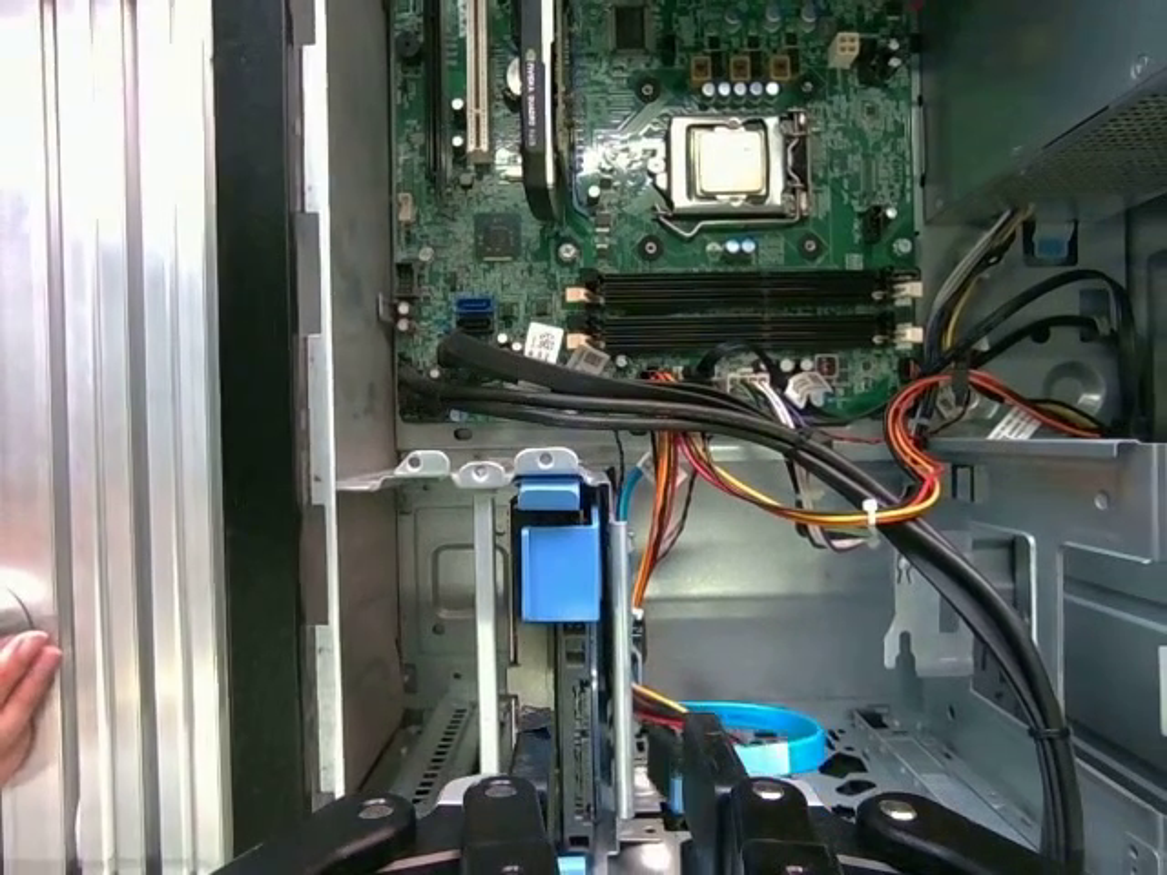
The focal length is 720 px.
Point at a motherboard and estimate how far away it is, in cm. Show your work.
Pixel: (642, 186)
Opposite edges: (396, 207), (914, 207)
Span in pixels = 914 - 396 = 518 px
Actual span: about 24.3 cm
Depth = focal length * actual span / span in pixels = 720 * 24.3 / 518 = 33.8 cm
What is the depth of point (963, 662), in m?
0.295
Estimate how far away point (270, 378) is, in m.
0.180
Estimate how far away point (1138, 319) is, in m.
0.338
